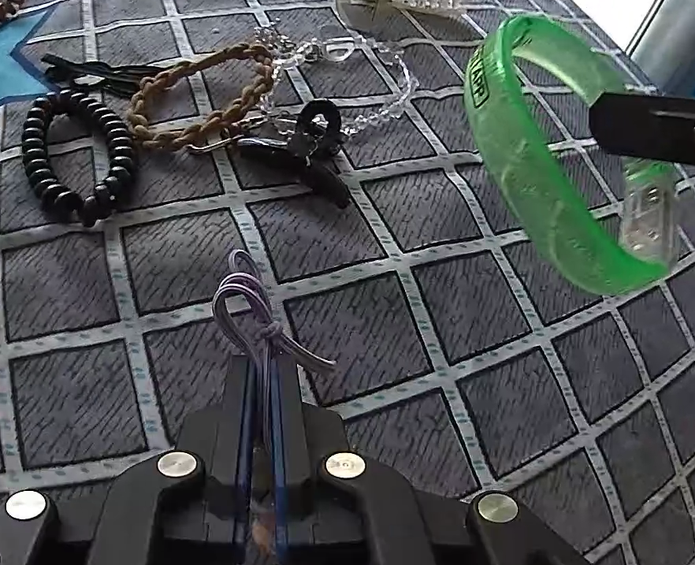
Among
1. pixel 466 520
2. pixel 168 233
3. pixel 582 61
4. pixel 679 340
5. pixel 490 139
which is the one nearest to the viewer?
pixel 466 520

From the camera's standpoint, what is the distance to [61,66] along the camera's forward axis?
0.164 m

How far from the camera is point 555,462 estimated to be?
14.2 centimetres

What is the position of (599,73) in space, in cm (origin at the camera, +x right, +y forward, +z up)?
(8.0, 12.5, 6.0)

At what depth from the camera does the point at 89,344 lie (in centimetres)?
12.5

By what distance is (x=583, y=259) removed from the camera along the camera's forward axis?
93 mm

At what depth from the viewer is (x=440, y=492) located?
13.0cm

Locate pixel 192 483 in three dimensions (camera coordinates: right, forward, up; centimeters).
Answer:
(-2.4, 7.3, -3.4)

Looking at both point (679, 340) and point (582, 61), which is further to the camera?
point (679, 340)

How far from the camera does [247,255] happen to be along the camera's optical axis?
149 mm

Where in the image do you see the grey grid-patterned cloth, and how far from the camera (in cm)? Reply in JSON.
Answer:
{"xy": [417, 336], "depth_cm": 15.1}

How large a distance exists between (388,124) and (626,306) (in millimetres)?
126

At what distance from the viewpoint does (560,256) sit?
95mm

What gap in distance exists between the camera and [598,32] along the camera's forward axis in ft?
1.016

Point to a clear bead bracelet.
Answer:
(385, 76)

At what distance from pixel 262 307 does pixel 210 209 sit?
46mm

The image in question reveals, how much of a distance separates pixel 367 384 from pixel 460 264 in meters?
0.056

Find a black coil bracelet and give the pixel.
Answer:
(78,151)

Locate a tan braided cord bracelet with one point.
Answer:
(200, 104)

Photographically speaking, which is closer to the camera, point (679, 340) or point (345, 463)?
point (345, 463)

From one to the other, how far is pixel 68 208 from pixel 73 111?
4.8 cm
